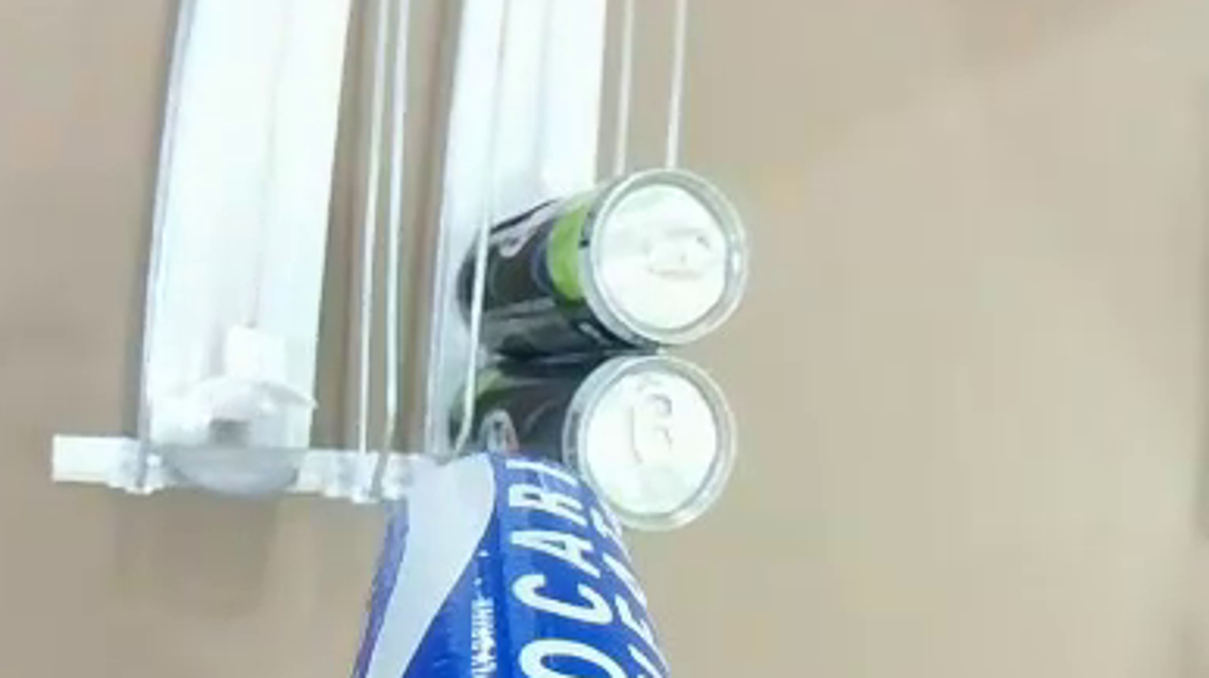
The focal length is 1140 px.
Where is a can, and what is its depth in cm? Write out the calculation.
Location: (635, 260)
Edge pixels: (604, 185), (619, 347)
Size in pixels = √((619 - 604)² + (347 - 185)²) = 163 px
True size ≈ 5.0 cm
Depth = focal length · true size / size in pixels = 1140 · 5.0 / 163 = 35.0 cm
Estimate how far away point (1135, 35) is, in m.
0.59
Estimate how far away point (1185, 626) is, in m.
0.64
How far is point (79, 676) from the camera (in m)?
0.44
